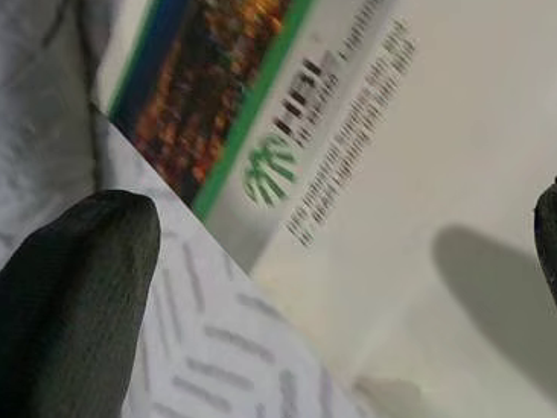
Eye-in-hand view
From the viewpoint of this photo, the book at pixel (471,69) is 6.7 inches away.
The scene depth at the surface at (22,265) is 3.0 inches.
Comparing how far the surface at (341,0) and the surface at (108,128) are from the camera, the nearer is the surface at (341,0).
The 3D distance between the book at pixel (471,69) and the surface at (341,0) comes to 2.1 inches.
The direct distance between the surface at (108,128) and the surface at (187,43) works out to 2.5 inches.
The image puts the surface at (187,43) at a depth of 9.8 inches.
